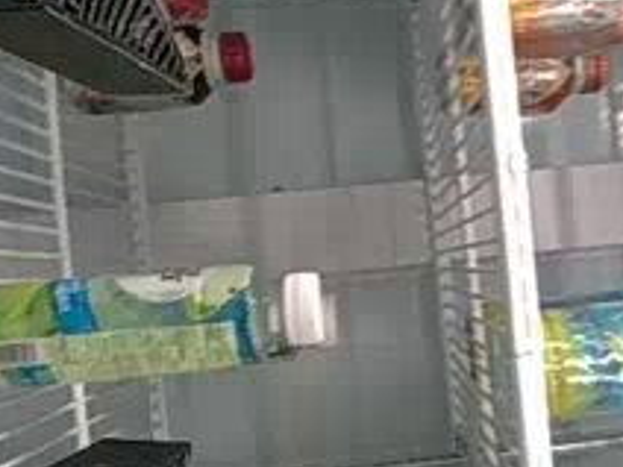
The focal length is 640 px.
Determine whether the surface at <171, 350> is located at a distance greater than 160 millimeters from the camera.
yes

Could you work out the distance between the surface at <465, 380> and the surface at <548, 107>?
253 millimeters

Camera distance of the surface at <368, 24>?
652 millimeters

